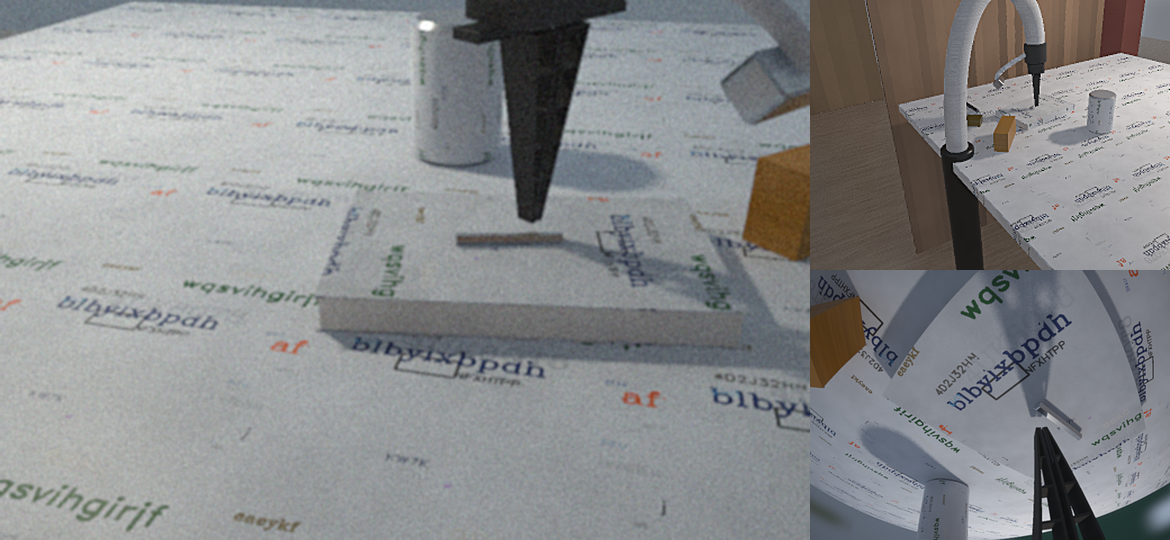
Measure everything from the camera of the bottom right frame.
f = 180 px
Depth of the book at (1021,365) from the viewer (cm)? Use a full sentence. The depth of the book at (1021,365) is 10.8 centimeters.
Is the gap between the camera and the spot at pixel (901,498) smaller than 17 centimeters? no
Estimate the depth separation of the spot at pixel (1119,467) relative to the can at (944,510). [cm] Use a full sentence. The spot at pixel (1119,467) is more remote from the camera than the can at (944,510) by 4.9 centimeters.
